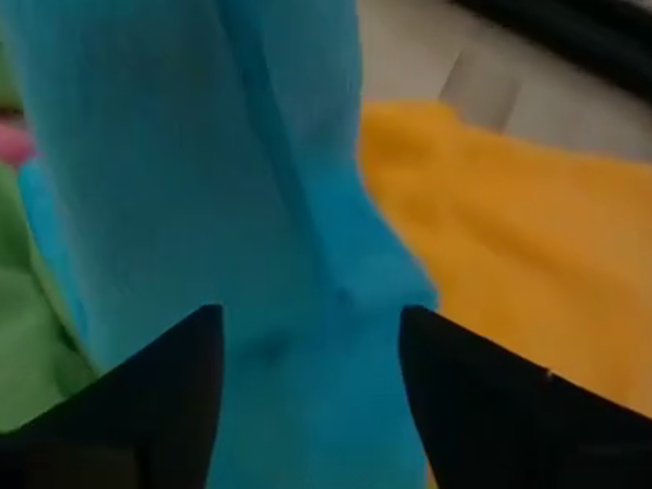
Give the lateral move that would center the gripper on the orange towel at pixel x=561, y=237.
Answer: Probably 14.2 cm right.
What horizontal-and-vertical displacement aligns the gripper with the sky blue towel at pixel x=179, y=34?
Answer: Jog 2.8 cm left and 5.7 cm up.
Measured only along the gripper's pointing direction, how far away from the fingertips is the orange towel at pixel x=561, y=237?
Answer: 17.0 cm or so.
Quick check: fingertips to the sky blue towel at pixel x=179, y=34, along the approach axis, how far?
Answer: 1.4 cm or so.
